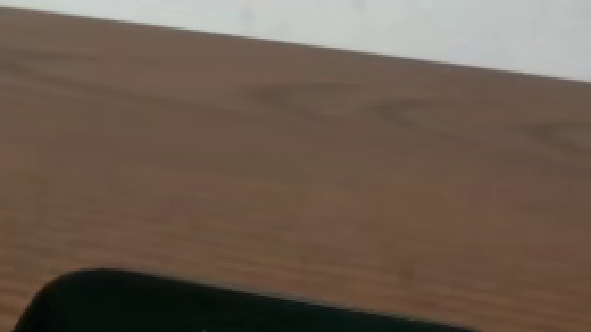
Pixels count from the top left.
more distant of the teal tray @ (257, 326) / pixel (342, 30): Pixel (342, 30)
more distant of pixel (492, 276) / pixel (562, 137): Pixel (562, 137)
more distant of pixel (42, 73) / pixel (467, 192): Pixel (42, 73)
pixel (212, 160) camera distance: 44.4 centimetres
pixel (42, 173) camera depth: 41.4 centimetres
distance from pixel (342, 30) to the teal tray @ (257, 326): 34.7 centimetres
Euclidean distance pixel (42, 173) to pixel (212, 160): 9.7 centimetres
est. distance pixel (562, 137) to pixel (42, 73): 36.7 centimetres
